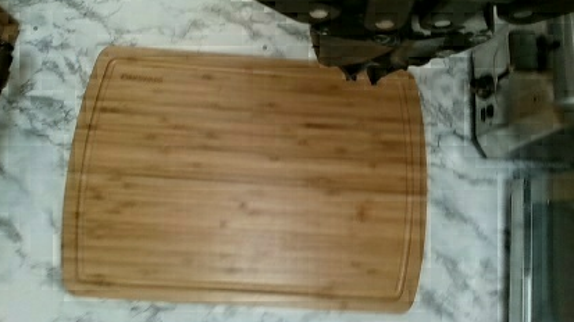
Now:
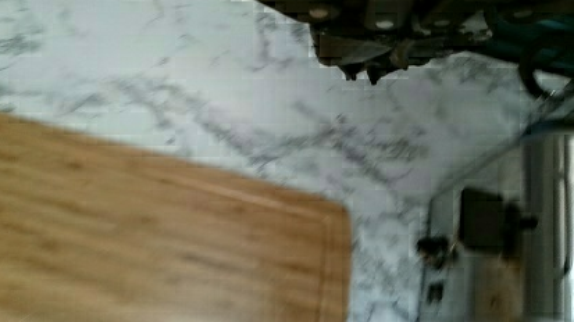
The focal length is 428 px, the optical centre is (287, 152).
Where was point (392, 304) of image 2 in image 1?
[453, 132]
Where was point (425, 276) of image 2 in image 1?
[476, 107]
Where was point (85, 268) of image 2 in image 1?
[240, 145]
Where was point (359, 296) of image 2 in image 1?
[428, 130]
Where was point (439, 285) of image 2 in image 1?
[490, 106]
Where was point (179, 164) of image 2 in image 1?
[282, 62]
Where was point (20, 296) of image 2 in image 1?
[203, 170]
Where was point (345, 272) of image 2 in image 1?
[418, 115]
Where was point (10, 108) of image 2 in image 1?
[136, 44]
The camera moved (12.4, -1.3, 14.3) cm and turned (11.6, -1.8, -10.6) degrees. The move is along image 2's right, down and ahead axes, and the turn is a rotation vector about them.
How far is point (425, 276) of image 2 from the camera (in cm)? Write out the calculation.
In image 1: (476, 107)
Lens distortion: small
With the camera's turn undone = (476, 107) rotated by (-11.6, 1.8, 10.6) degrees = (491, 231)
Parallax in x = 491 - 425 = 66 px
Pixels from centre = 491 - 287 = 204 px
Depth = (focal length * move right - pixels from centre * move ahead) / parallax = (428 * 12.4 - 204 * 14.3) / 66 = (5307.2 - 2917.2) / 66 = 2390 / 66 = 36.2 cm
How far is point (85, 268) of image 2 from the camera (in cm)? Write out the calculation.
In image 1: (240, 145)
Lens distortion: small
With the camera's turn undone = (240, 145) rotated by (-11.6, 1.8, 10.6) degrees = (247, 224)
Parallax in x = 247 - 85 = 162 px
Pixels from centre = 247 - 287 = -40 px
Depth = (focal length * move right - pixels from centre * move ahead) / parallax = (428 * 12.4 - (-40) * 14.3) / 162 = (5307.2 - (-572)) / 162 = 5879.2 / 162 = 36.3 cm
